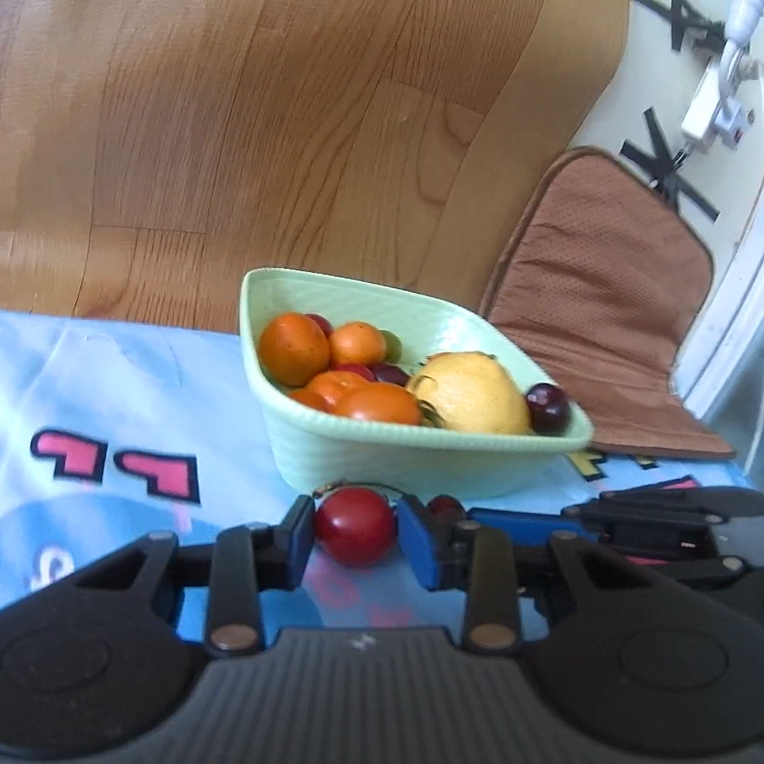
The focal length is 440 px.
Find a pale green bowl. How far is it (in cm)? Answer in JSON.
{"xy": [411, 452], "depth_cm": 15.8}
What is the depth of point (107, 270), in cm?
26.1
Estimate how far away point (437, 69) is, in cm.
22.7
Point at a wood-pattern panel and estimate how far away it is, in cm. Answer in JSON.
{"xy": [234, 147], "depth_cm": 24.2}
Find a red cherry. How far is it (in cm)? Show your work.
Position in the image: (355, 524)
Edges: (355, 486), (355, 568)
Size in pixels = 568 - 486 = 82 px
Actual size ≈ 2.9 cm
Depth = focal length × actual size / size in pixels = 440 × 2.9 / 82 = 15.6 cm
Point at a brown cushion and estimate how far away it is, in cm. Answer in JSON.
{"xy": [605, 306], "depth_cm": 40.2}
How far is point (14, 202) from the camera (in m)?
0.210
